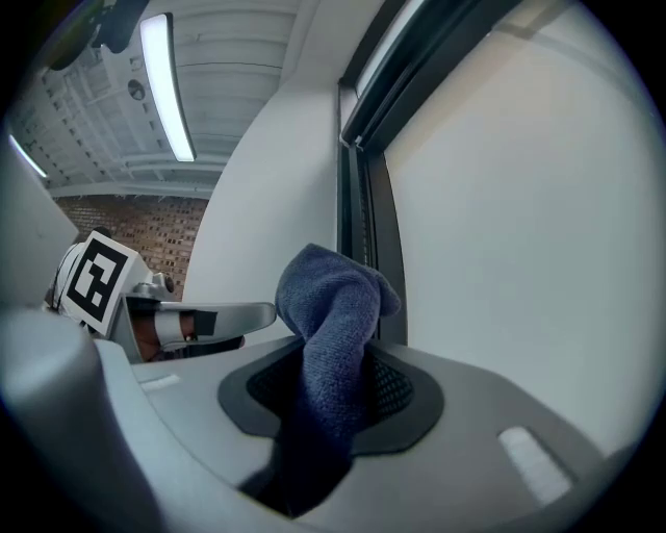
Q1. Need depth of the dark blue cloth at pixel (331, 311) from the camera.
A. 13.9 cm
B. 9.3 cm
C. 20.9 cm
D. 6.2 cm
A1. B. 9.3 cm

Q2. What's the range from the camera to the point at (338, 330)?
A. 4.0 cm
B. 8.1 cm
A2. B. 8.1 cm

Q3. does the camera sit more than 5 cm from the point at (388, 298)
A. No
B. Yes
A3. B. Yes

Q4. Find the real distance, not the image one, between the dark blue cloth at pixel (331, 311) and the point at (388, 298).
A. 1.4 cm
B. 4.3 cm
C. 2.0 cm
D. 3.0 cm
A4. B. 4.3 cm

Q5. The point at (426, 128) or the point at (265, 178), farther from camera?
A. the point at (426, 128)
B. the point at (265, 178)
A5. B. the point at (265, 178)

